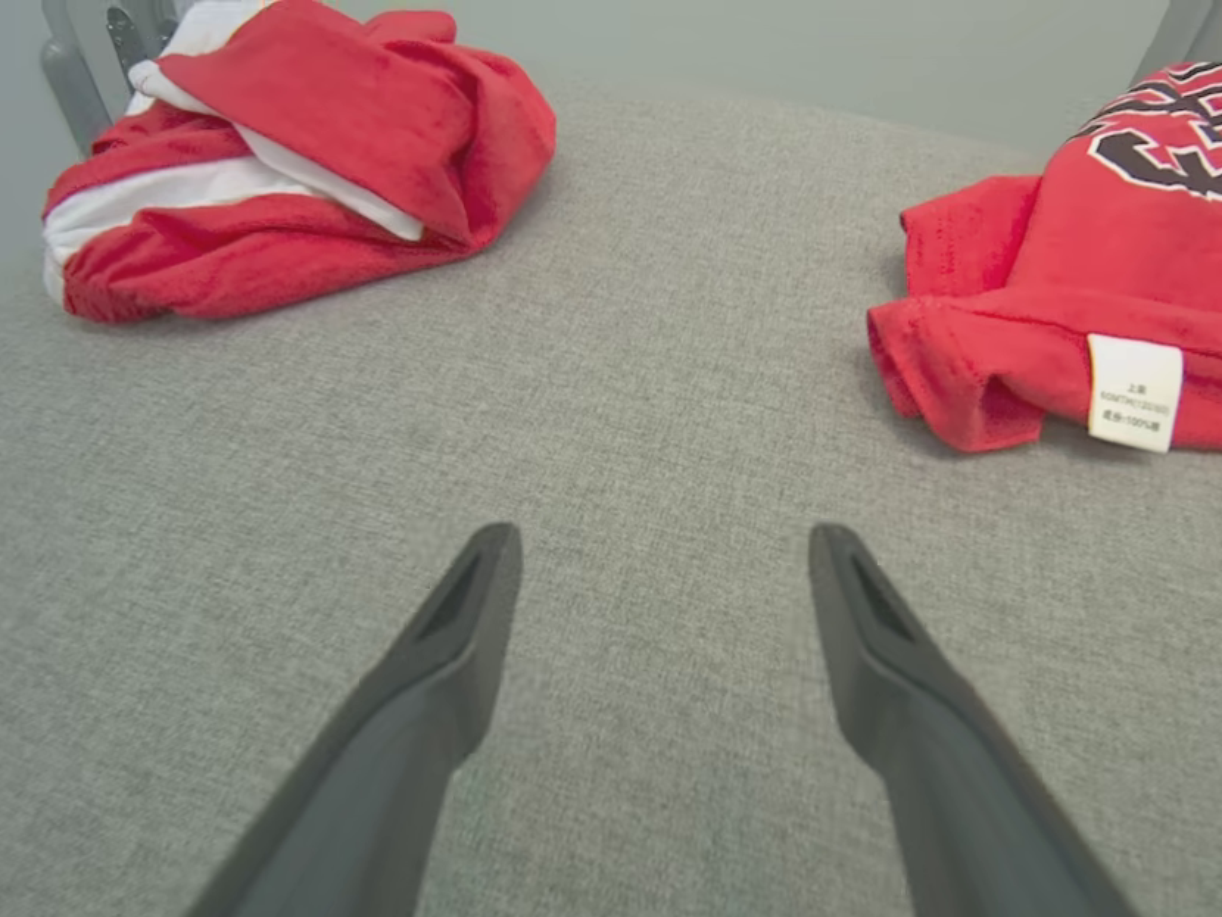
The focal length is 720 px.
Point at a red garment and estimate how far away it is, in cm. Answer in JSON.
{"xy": [343, 122], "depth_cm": 21.2}
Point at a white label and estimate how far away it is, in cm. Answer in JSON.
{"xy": [1135, 365], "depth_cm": 19.4}
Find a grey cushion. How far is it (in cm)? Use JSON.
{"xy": [75, 546], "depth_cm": 16.8}
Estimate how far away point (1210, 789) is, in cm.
14.6
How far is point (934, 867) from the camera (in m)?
0.066
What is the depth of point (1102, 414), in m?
0.191
